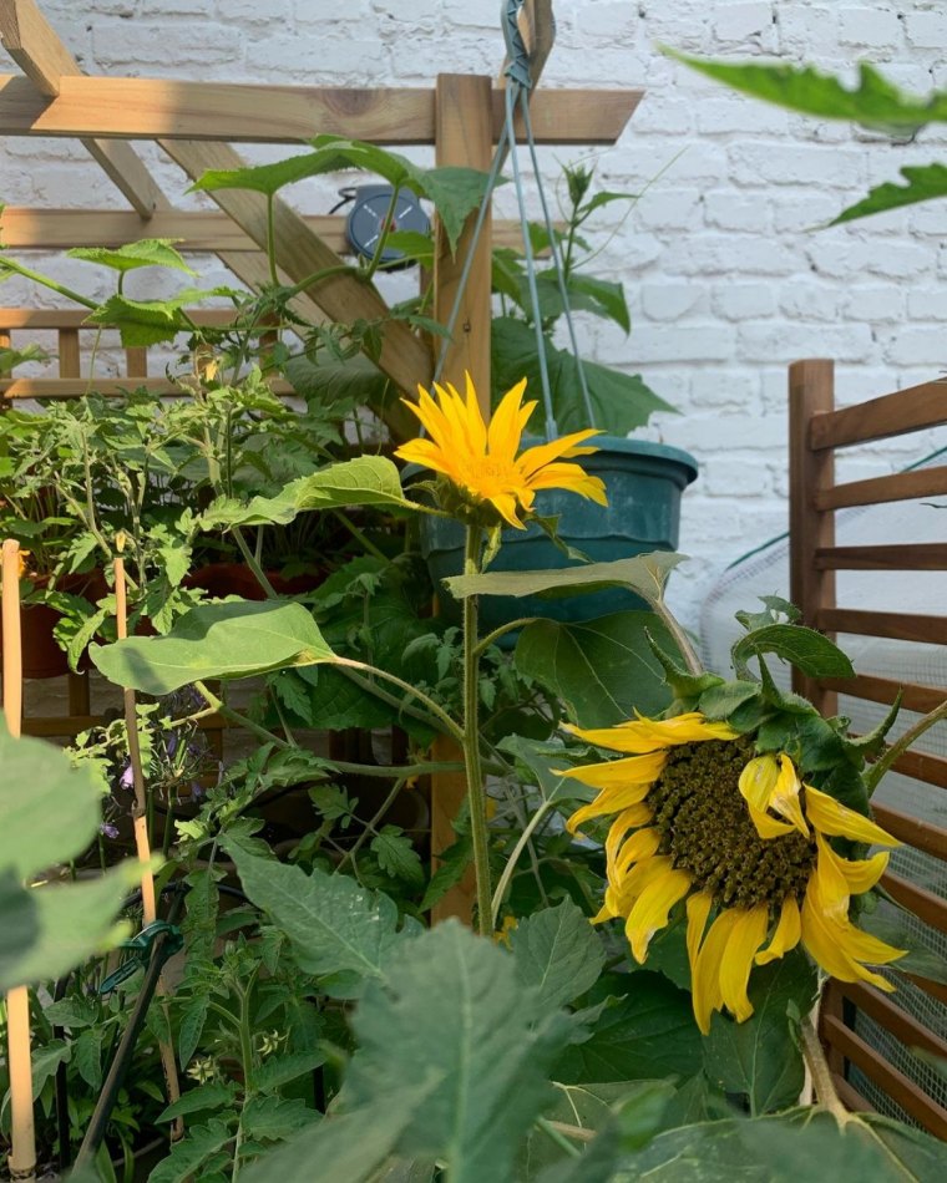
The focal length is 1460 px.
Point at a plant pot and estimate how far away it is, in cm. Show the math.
Pixel: (581, 528)
Edge pixels: (441, 605), (695, 471)
Span in the image = √((695 − 441)² + (605 − 471)²) = 287 px
True span ≈ 27.9 cm
Depth = focal length × true span / span in the image = 1460 × 27.9 / 287 = 141.9 cm
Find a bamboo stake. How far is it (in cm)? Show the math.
Pixel: (143, 832)
Edge pixels: (118, 538), (173, 1141)
Span in the image = √((173 − 118)² + (1141 − 538)²) = 606 px
True span ≈ 48.1 cm
Depth = focal length × true span / span in the image = 1460 × 48.1 / 606 = 115.9 cm
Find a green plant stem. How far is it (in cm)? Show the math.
Pixel: (475, 735)
Edge pixels: (467, 529), (482, 933)
Span in the image = √((482 − 467)² + (933 − 529)²) = 404 px
True span ≈ 29.4 cm
Depth = focal length × true span / span in the image = 1460 × 29.4 / 404 = 106.2 cm
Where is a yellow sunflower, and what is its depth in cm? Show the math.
Pixel: (729, 856)
Edge pixels: (570, 729), (891, 988)
Span in the image = √((891 − 570)² + (988 − 729)²) = 412 px
True span ≈ 26.7 cm
Depth = focal length × true span / span in the image = 1460 × 26.7 / 412 = 94.6 cm
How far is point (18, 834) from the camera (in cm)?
60.6
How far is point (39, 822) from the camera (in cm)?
60.8
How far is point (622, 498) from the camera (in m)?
1.41
